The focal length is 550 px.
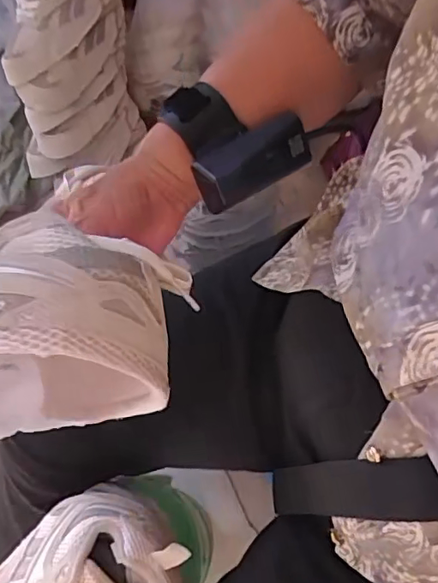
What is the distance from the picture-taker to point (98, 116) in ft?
2.872

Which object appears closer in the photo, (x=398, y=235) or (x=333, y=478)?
(x=398, y=235)

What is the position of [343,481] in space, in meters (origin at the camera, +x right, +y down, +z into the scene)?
(0.071, 0.111, 0.315)

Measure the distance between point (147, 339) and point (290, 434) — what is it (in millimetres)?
184

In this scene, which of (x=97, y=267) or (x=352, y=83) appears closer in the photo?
(x=97, y=267)

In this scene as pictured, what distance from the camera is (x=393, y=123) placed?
25.0 centimetres

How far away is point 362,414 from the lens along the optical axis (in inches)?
11.90

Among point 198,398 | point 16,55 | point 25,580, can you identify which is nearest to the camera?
point 25,580

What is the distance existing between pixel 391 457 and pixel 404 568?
2.91 inches

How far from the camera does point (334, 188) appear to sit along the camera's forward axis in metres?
0.426

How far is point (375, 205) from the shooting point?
0.840 feet

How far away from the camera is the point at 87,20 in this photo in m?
0.801

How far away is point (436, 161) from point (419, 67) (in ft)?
0.145

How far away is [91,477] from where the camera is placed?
1.598 feet

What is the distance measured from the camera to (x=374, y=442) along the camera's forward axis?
0.966ft

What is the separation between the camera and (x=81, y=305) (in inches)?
8.45

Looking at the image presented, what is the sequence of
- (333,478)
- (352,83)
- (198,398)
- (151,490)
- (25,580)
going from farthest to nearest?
(151,490), (198,398), (25,580), (352,83), (333,478)

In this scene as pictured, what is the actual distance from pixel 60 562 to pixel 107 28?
750 mm

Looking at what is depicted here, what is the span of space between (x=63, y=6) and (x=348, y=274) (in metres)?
0.670

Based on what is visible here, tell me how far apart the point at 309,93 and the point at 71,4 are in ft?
1.819

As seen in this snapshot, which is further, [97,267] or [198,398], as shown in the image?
[198,398]

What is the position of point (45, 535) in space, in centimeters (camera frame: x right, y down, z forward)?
(-14.8, 20.7, 44.6)

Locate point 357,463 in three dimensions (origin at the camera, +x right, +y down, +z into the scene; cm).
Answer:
(7.7, 9.6, 30.4)
